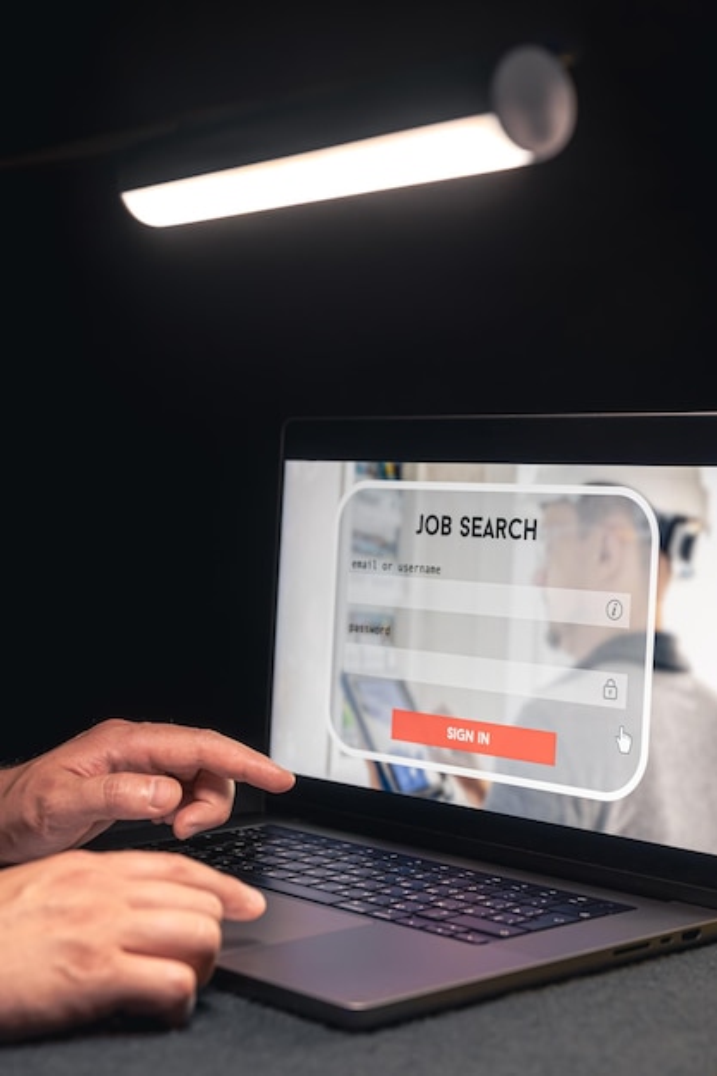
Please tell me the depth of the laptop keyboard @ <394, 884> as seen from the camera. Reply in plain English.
Along the camera's viewing axis, the laptop keyboard @ <394, 884> is 1.25 meters out.
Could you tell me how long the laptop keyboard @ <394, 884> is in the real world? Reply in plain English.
In real life, the laptop keyboard @ <394, 884> is about 0.27 meters long.
